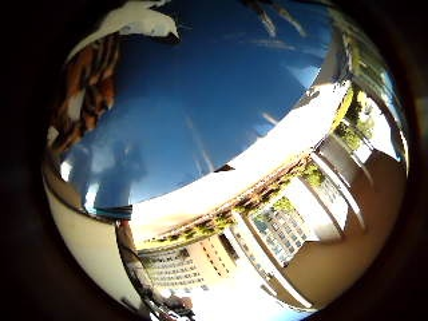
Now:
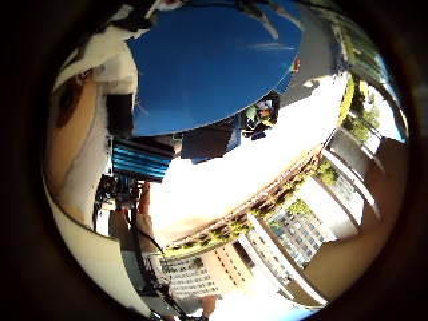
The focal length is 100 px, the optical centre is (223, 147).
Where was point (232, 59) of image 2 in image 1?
[160, 114]
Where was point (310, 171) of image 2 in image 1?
[297, 173]
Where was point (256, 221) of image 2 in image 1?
[239, 218]
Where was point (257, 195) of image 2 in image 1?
[242, 194]
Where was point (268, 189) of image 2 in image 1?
[253, 188]
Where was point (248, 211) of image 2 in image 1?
[232, 208]
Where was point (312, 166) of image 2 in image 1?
[299, 168]
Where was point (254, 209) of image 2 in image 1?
[239, 206]
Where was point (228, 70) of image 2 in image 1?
[157, 140]
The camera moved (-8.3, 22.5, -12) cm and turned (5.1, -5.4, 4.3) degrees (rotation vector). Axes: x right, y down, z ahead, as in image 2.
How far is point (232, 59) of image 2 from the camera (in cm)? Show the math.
In image 1: (160, 114)
Lens distortion: too large to triangulate
Depth by eye ≈ 22.3 cm
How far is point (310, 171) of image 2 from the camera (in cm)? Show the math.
In image 1: (297, 173)
Lens distortion: too large to triangulate
Depth by eye ≈ 517.0 cm
